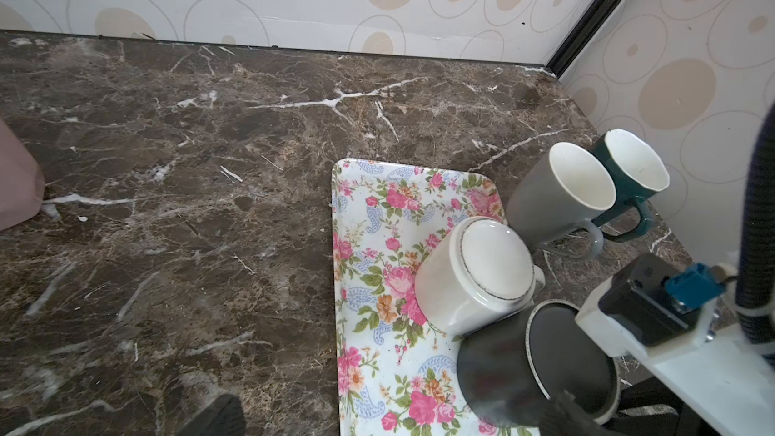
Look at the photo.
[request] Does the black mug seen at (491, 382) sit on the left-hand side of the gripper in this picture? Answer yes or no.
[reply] No
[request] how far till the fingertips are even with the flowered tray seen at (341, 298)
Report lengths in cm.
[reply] About 16.8 centimeters
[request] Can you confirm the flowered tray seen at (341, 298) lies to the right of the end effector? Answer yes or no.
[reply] No
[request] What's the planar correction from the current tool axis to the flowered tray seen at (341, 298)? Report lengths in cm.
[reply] Left: 4.2 centimeters and down: 8.2 centimeters
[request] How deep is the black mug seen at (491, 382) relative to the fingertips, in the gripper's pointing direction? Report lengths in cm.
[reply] About 10.6 centimeters
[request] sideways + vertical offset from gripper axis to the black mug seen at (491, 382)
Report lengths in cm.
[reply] Right: 8.1 centimeters and down: 11.4 centimeters
